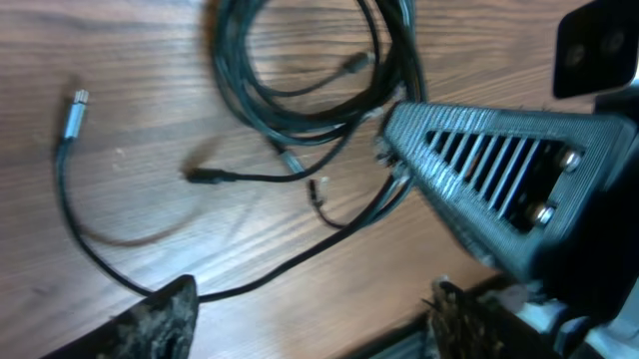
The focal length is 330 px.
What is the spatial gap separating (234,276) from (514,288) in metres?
0.418

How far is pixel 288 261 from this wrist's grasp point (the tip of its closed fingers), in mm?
202

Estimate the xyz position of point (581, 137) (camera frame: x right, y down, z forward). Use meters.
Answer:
(0.090, -0.015, 0.110)

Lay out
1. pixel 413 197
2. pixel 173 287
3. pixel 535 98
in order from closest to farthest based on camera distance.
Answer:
pixel 173 287 < pixel 413 197 < pixel 535 98

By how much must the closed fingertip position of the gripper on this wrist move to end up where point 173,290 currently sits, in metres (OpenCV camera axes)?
(-0.036, -0.006, -0.014)

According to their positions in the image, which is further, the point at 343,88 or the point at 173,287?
the point at 343,88

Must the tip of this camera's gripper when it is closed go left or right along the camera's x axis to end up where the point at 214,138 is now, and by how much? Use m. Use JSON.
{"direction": "left", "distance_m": 0.073}

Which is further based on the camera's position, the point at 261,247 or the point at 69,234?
the point at 261,247

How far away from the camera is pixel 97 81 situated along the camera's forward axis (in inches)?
7.29

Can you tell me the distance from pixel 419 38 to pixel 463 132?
18.9 cm

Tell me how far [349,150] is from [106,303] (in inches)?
8.61

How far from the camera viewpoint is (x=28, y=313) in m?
0.211

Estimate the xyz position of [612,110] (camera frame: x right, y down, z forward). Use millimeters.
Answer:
(122, -29, 134)

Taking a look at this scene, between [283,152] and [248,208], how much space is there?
0.053 meters

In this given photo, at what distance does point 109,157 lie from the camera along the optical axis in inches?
7.91

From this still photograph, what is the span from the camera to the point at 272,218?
26.9 centimetres

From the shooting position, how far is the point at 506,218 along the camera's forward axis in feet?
0.386

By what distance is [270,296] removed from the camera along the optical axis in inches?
11.63

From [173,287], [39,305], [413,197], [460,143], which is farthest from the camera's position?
[413,197]

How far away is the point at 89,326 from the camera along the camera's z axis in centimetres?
23.1

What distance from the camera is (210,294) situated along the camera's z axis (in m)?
0.267

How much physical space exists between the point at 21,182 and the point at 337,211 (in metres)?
0.221

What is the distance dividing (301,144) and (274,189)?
0.142 feet

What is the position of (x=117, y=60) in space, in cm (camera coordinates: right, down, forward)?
(-11.8, -6.9, 18.6)

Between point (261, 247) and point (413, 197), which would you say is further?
point (413, 197)

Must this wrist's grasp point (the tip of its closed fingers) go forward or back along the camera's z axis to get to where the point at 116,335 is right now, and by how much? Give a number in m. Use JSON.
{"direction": "back", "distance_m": 0.035}

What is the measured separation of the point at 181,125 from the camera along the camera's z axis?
213 millimetres
